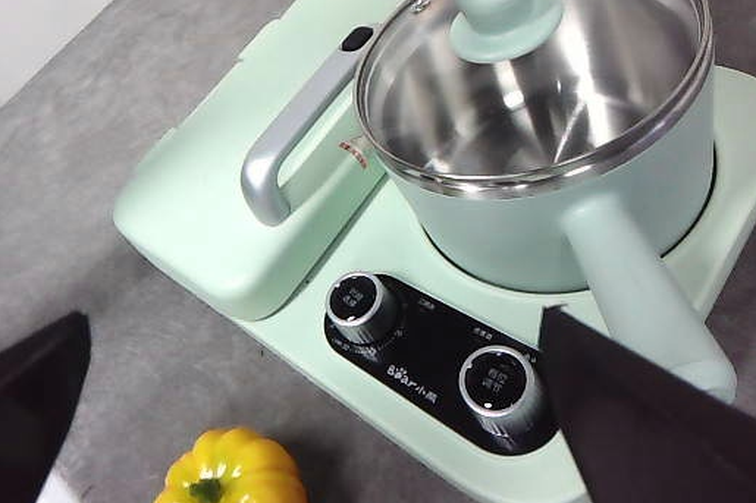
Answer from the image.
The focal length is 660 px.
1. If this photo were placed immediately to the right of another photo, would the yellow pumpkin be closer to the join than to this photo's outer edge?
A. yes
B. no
A
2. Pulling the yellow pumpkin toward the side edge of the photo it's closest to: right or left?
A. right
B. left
B
